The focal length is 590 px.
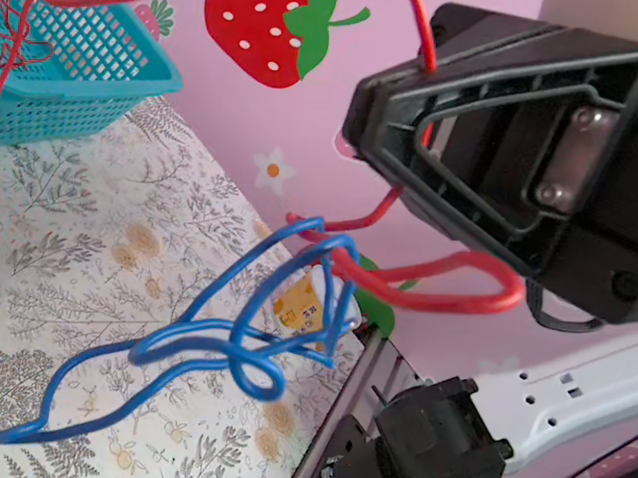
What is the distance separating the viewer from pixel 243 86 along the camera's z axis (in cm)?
81.8

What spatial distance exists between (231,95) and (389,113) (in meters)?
0.71

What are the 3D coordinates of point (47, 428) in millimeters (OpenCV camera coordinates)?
(-180, 119, 363)

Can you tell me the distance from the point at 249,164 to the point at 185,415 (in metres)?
0.44

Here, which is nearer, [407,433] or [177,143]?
[407,433]

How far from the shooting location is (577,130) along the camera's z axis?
0.19 meters

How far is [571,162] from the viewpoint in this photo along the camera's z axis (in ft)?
0.62

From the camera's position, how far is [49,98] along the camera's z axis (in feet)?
1.31

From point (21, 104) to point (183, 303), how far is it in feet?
0.76

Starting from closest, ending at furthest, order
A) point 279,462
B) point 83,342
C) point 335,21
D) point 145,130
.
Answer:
point 83,342 < point 279,462 < point 145,130 < point 335,21

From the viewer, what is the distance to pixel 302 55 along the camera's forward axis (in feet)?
2.57

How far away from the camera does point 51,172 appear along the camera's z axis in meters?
0.51

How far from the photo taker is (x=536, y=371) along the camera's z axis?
51.2 cm

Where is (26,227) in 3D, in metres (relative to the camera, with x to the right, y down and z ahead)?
(-0.241, -0.007, 0.443)

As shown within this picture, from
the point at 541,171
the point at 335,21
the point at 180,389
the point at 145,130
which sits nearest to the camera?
the point at 541,171

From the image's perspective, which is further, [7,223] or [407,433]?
[407,433]

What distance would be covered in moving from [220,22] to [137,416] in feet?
1.82

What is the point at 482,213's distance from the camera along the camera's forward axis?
0.18 meters

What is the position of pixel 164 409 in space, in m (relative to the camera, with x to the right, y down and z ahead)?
(-0.125, 0.127, 0.454)

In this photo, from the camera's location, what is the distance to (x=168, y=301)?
535mm

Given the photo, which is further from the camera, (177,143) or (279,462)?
(177,143)

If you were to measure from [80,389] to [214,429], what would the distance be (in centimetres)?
13.0

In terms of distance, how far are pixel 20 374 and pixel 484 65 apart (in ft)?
1.12
